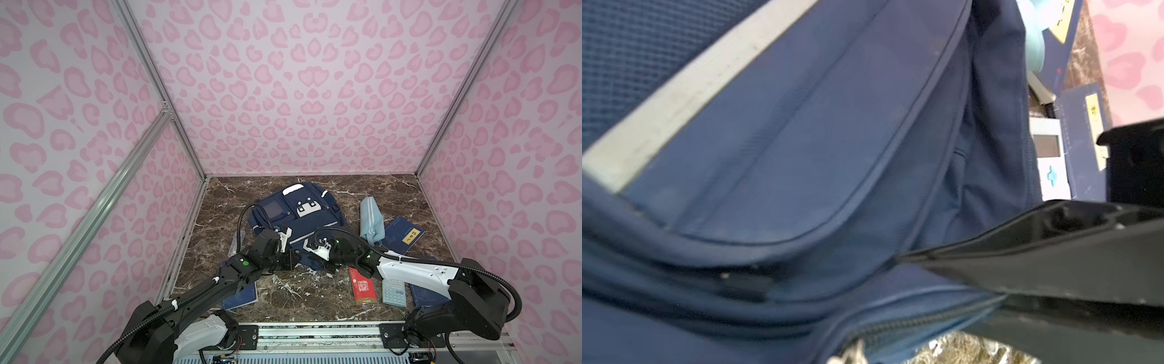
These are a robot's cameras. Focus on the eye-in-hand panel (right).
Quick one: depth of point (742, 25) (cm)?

about 9.5 centimeters

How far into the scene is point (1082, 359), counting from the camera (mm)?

about 101 millimeters

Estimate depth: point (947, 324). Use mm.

about 101 millimeters

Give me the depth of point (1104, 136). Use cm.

about 15.1 centimeters

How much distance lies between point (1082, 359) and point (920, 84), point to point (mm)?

about 93 millimeters

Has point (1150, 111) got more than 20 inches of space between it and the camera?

yes

